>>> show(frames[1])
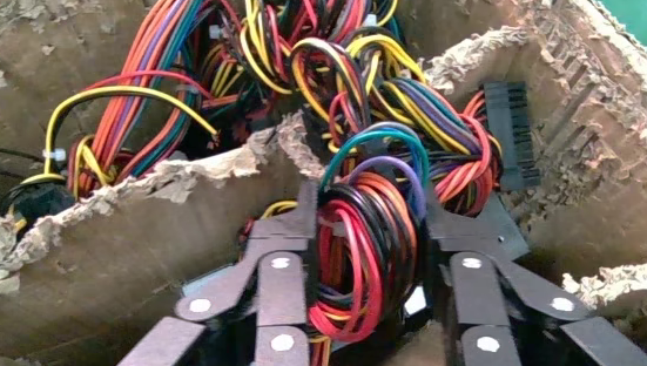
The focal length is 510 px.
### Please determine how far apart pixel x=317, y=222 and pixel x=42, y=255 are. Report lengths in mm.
They're about 120 millimetres apart.

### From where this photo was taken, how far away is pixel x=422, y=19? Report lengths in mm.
Depth: 297 millimetres.

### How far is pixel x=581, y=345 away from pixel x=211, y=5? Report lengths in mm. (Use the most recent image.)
The distance is about 198 millimetres.

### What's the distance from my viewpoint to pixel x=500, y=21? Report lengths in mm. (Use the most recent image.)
Maybe 245 millimetres.

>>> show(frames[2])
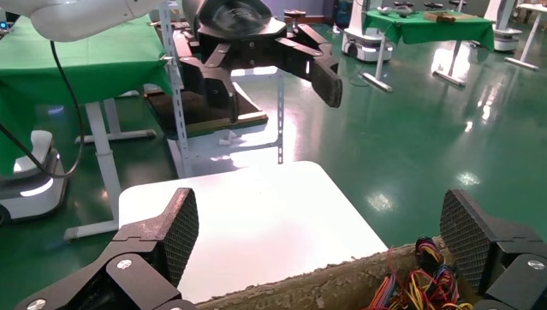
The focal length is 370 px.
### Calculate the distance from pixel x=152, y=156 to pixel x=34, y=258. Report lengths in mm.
Close to 861 millimetres.

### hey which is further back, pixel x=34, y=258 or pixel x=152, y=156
Pixel x=152, y=156 is the more distant one.

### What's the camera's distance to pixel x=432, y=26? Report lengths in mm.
Roughly 3180 millimetres from the viewpoint.

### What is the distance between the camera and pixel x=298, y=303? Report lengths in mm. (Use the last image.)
Roughly 427 millimetres.

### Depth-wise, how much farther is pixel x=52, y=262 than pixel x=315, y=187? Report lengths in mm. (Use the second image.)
611 millimetres behind.

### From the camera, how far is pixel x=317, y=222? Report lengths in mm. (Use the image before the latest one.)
It's 129 millimetres away.

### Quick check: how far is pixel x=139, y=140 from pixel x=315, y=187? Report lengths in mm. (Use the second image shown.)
Close to 1789 millimetres.

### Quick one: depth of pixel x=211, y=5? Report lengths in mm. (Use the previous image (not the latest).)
224 millimetres from the camera.

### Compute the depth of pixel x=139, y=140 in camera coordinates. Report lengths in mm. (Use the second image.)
Pixel x=139, y=140 sits about 2409 millimetres away.

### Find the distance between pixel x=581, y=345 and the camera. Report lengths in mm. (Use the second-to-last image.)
Pixel x=581, y=345 sits about 83 millimetres away.

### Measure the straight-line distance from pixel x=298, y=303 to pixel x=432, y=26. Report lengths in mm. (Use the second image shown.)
It's about 3316 millimetres.

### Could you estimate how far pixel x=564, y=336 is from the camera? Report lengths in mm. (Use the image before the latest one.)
The camera is 86 millimetres from pixel x=564, y=336.

